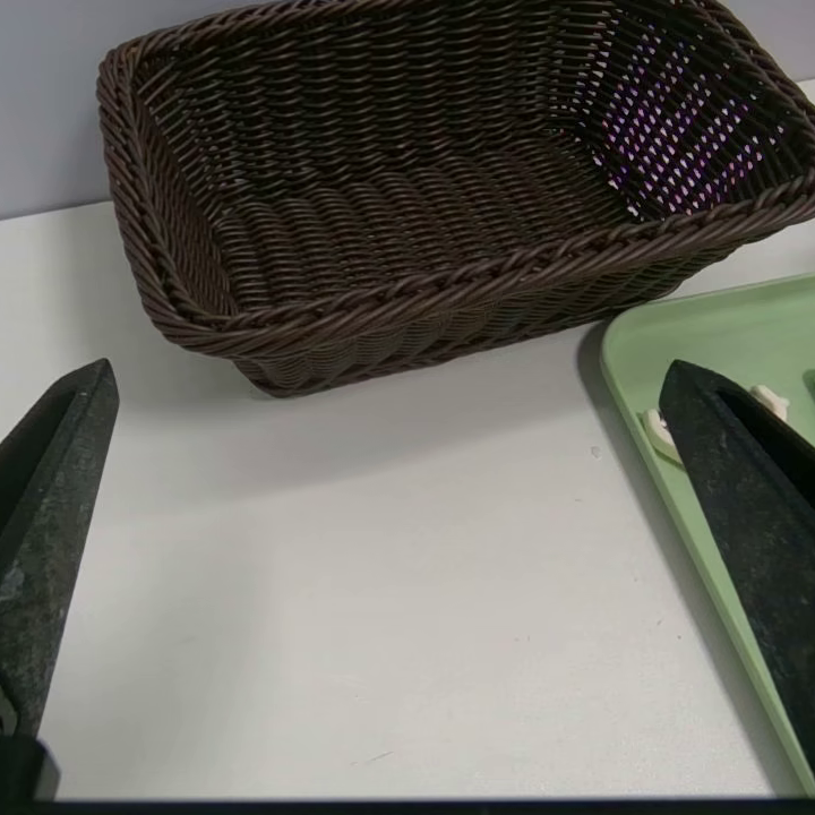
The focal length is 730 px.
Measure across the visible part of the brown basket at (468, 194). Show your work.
Physical span ≈ 30.0 cm
Edge pixels: (122, 236), (793, 81)
Span in the image = sqrt((793 - 122)^2 + (236 - 81)^2) = 689 px
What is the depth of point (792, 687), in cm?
8.7
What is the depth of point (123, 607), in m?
0.315
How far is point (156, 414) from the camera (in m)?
0.366
